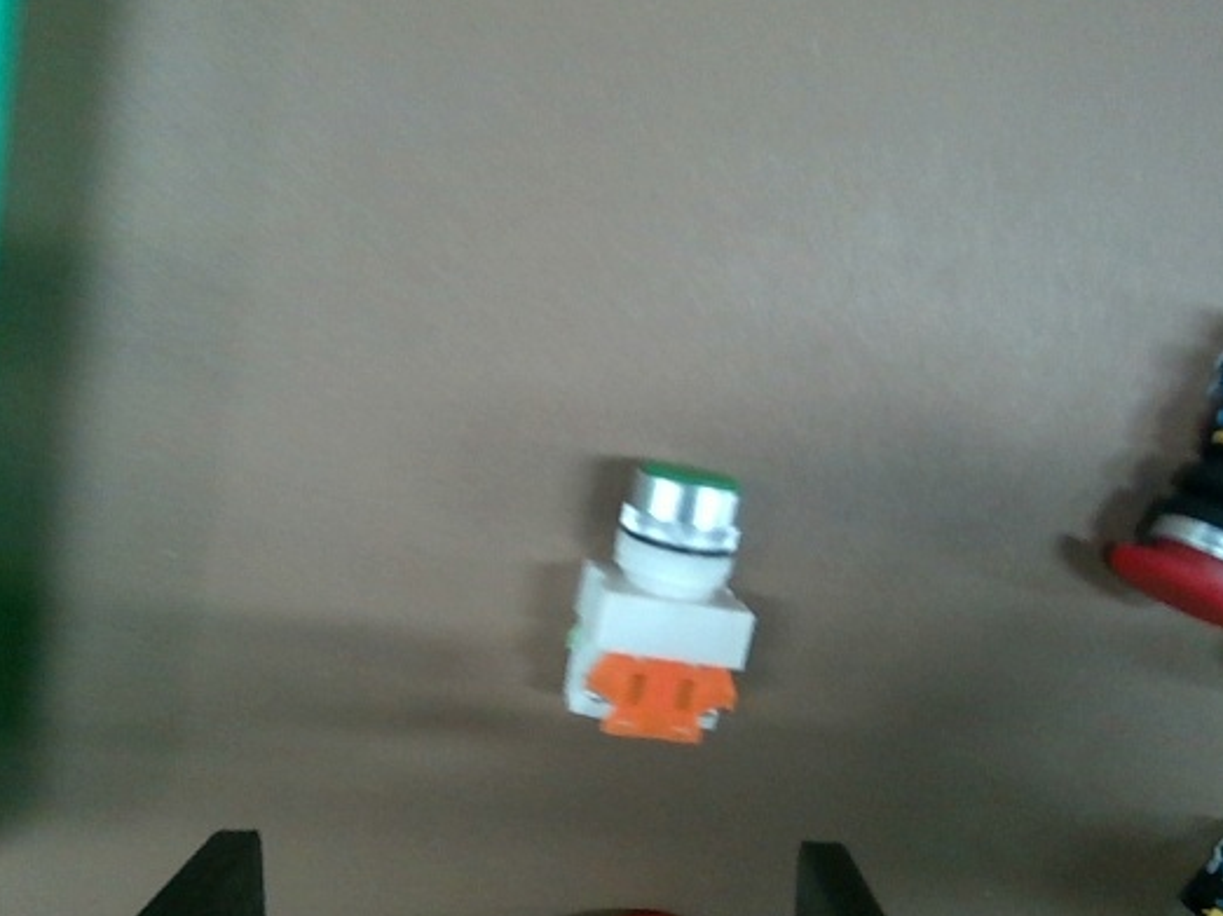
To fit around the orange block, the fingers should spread 19 mm.
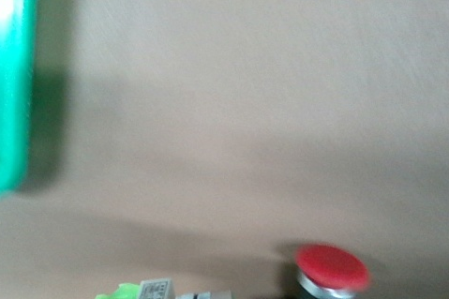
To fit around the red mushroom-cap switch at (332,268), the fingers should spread 38 mm.
